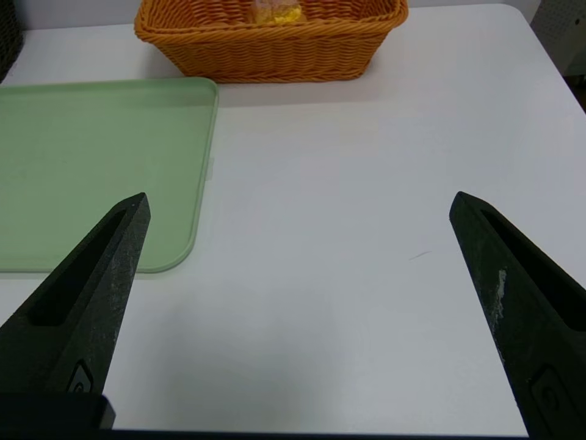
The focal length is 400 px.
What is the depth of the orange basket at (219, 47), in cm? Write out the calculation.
Actual span ≈ 24.8 cm
Edge pixels: (145, 41), (382, 41)
Apparent span = 382 - 145 = 237 px
Depth = focal length × actual span / apparent span = 400 × 24.8 / 237 = 41.9 cm
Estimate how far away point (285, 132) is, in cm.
43.5
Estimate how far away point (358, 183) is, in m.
0.39
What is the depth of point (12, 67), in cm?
55.3
